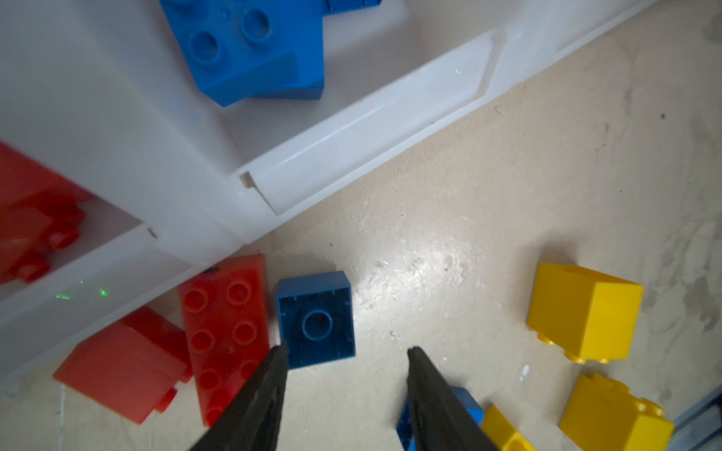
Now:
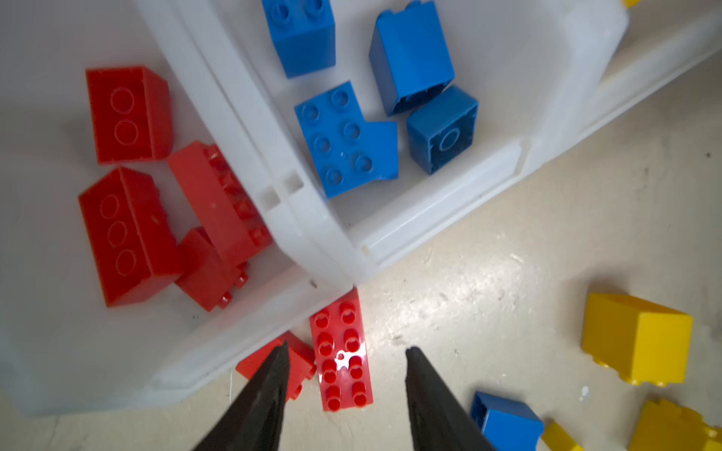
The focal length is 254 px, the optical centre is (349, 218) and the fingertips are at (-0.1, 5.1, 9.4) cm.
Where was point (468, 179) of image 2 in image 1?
[417, 82]
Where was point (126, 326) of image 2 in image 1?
out of view
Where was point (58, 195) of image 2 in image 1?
out of view
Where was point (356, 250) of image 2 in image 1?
[229, 177]
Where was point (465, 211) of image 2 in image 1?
[411, 140]
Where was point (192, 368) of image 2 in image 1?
out of view
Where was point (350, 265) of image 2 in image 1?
[218, 203]
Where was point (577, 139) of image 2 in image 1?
[555, 57]
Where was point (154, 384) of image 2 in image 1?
out of view
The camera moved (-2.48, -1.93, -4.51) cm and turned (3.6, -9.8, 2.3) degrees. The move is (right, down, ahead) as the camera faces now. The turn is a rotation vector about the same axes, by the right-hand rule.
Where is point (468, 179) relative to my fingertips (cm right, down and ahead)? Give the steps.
In image 1: (417, 82)
Lens distortion: small
With the camera's turn undone = (417, 82) rotated by (-3.6, 9.8, -2.3) degrees = (458, 91)
Parallax in y = 91 − 179 = -88 px
Pixels from centre = 91 − 218 = -127 px
Depth = (focal length × move down − pixels from centre × move ahead) / parallax = (254 × (-1.93) − (-127) × (-4.51)) / (-88) = (-490.22 − 572.77) / (-88) = -1062.99 / (-88) = 12.1 cm
Right of the camera = (x − centre x) × depth / focal length = (468 − 349) × 12.1 / 254 = 5.7 cm
Down from the camera = (y − centre y) × depth / focal length = (179 − 218) × 12.1 / 254 = -1.9 cm
Offset = (right, down, depth) − fingertips = (5.7, -1.9, 12.1) − (-0.1, 5.1, 9.4) = (5.8, -7.0, 2.7) cm
Would the fingertips close on that exact spot? no
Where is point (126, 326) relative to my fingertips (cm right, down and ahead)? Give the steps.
In image 1: out of view, so can't triangulate
Depth by eye ≈ 13.2 cm
Right of the camera ≈ -11.6 cm
Down from the camera ≈ 5.3 cm
Offset = (right, down, depth) − fingertips = (-11.6, 5.3, 13.2) − (-0.1, 5.1, 9.4) = (-11.5, 0.2, 3.8) cm
Would the fingertips close on that exact spot? no
